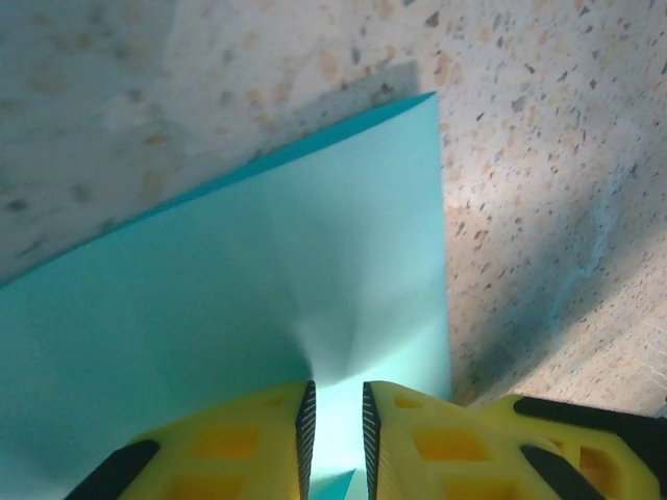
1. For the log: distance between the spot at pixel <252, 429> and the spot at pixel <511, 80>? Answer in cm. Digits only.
8.4
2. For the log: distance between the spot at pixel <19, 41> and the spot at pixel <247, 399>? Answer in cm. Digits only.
6.3
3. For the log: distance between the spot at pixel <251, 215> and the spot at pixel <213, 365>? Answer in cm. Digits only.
2.9
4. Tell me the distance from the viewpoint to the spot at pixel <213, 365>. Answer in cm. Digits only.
7.3
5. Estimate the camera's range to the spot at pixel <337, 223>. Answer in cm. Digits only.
7.4
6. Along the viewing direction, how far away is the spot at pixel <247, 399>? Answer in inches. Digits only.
3.0
